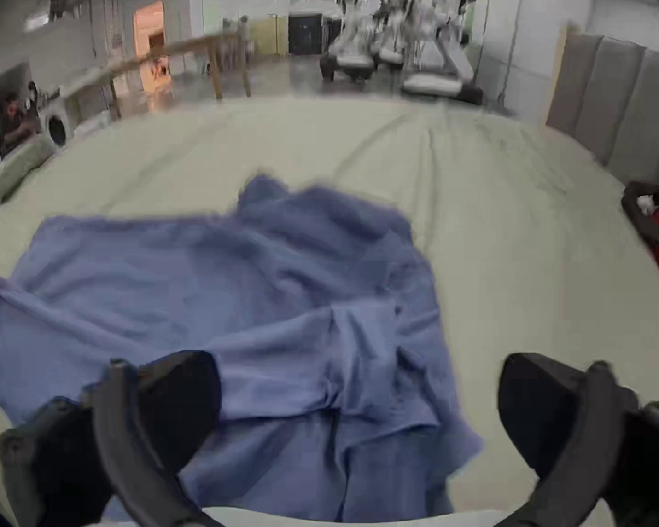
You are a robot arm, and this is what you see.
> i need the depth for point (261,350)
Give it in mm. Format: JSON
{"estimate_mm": 159}
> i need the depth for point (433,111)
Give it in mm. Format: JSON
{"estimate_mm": 564}
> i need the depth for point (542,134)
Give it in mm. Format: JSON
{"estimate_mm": 476}
